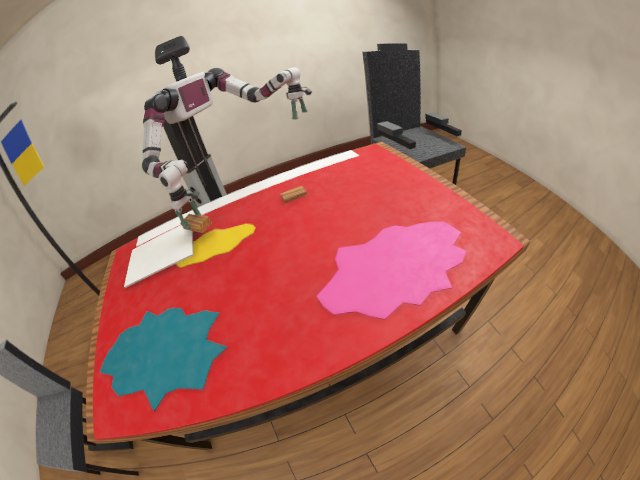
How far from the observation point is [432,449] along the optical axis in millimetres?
815

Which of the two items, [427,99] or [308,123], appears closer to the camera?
[308,123]

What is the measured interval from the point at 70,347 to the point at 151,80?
2.727 meters

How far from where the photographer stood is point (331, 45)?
2120 mm

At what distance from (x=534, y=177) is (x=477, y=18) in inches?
79.73

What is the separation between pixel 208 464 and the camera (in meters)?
0.862

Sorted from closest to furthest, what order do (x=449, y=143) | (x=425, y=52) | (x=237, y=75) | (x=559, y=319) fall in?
(x=559, y=319)
(x=449, y=143)
(x=237, y=75)
(x=425, y=52)

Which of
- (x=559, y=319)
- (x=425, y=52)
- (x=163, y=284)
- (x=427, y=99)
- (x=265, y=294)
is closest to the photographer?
(x=265, y=294)

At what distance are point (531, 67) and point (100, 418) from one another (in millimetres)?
3891

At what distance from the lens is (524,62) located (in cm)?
152.7

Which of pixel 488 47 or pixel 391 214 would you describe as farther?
pixel 488 47

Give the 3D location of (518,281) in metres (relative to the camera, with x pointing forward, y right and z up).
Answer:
(1.357, 1.396, -0.292)

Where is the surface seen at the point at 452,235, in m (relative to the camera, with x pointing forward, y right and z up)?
(0.751, 0.439, 0.015)

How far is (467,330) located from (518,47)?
2874 millimetres

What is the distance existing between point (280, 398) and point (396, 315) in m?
0.353

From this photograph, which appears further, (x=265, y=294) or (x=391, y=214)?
(x=391, y=214)

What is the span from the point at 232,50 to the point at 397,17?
1999 mm

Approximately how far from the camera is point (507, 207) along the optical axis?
6.196 feet

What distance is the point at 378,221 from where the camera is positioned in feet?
2.821

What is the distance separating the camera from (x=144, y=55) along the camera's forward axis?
1.448 metres

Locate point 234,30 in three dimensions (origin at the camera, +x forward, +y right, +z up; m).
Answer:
(1.679, -0.806, 1.976)

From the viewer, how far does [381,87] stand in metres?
1.727

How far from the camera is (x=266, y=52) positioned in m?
1.947
